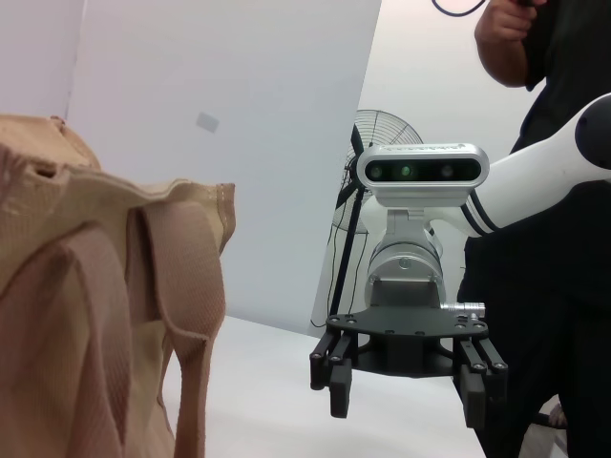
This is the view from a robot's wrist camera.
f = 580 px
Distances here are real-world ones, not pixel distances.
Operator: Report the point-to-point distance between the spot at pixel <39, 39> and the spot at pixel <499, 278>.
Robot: 87 cm
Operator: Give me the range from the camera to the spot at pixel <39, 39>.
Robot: 74 cm
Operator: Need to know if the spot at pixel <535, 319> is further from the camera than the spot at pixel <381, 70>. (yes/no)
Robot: no
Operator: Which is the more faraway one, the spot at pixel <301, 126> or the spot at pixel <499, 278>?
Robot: the spot at pixel <499, 278>
